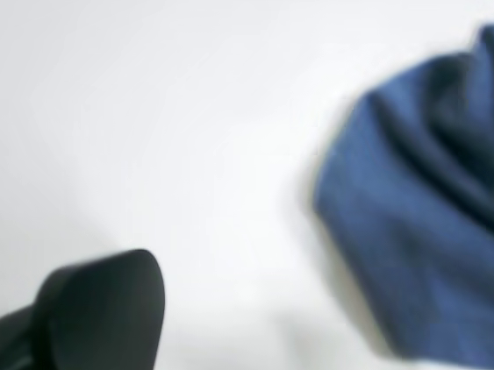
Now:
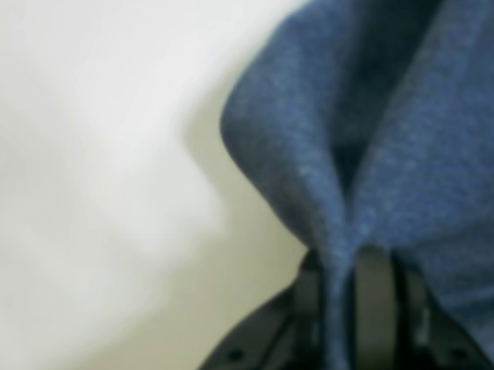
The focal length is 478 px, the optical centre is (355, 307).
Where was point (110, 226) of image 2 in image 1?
out of view
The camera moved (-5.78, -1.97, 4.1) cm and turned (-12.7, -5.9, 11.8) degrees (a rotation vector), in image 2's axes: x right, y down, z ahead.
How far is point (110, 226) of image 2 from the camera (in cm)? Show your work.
Same point in image 1: out of view, so can't triangulate
Depth by eye ≈ 16.4 cm
